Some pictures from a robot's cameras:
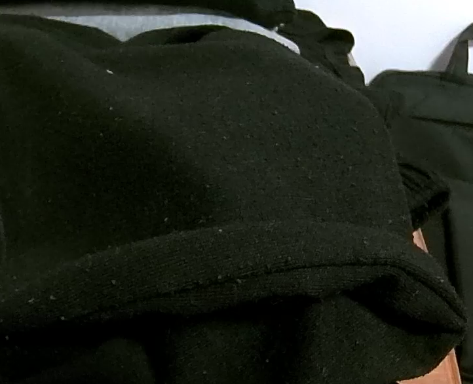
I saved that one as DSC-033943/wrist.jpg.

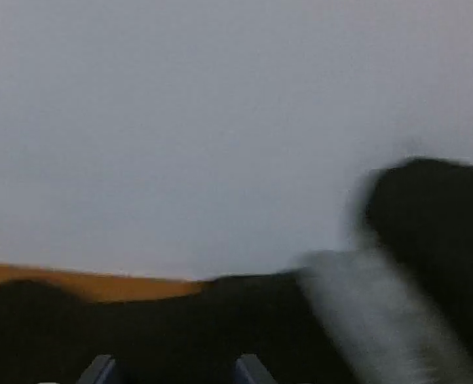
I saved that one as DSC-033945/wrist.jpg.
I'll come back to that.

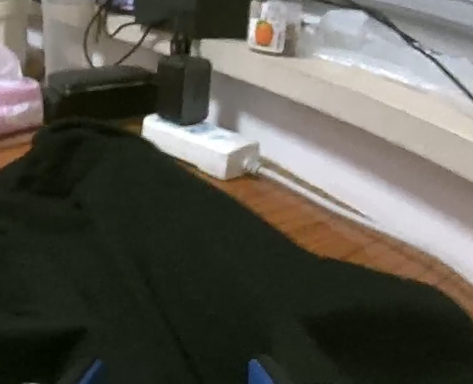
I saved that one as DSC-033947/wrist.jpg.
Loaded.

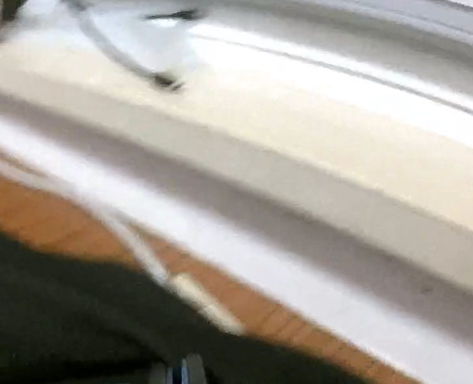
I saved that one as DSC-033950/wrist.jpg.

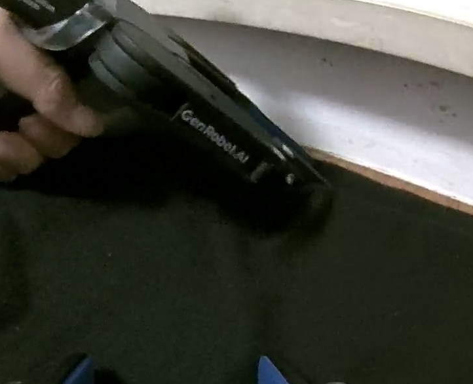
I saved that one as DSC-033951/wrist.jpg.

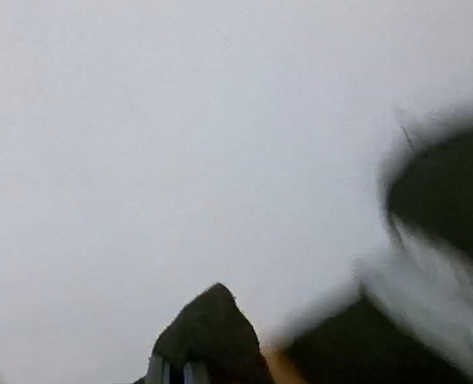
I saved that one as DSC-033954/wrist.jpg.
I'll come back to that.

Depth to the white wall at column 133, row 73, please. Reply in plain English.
Roughly 9.8 inches.

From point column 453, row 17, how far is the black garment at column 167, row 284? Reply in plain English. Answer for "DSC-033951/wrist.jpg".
roughly 8.0 inches

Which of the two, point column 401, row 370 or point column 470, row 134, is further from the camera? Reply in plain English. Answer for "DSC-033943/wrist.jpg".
The farther one is point column 470, row 134.

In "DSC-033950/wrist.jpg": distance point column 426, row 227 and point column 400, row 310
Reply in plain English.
approx 3.1 inches

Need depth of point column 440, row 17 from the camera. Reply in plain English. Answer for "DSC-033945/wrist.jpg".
Maybe 11.9 inches.

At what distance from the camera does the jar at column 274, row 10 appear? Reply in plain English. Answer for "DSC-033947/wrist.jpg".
It's 17.1 inches away.

